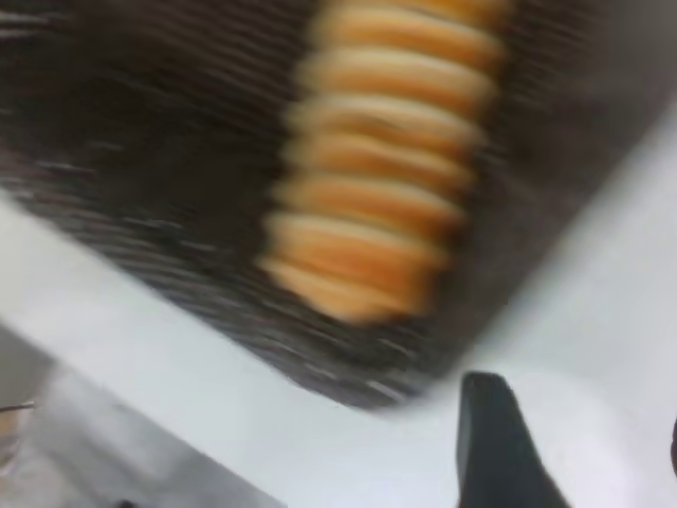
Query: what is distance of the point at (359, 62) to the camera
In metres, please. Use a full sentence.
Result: From the viewpoint of this photo, the point at (359, 62) is 0.227 metres away.
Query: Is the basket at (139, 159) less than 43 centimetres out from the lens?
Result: yes
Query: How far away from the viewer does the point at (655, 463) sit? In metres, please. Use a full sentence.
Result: The point at (655, 463) lies at roughly 0.288 metres from the camera.
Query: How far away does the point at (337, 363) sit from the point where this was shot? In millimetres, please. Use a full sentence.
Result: The point at (337, 363) sits 222 millimetres from the camera.
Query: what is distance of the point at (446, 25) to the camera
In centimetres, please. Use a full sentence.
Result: Seen from the camera, the point at (446, 25) lies at a depth of 22.7 centimetres.
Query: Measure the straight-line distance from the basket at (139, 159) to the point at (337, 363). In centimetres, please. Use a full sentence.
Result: The basket at (139, 159) and the point at (337, 363) sit about 11.7 centimetres from each other.
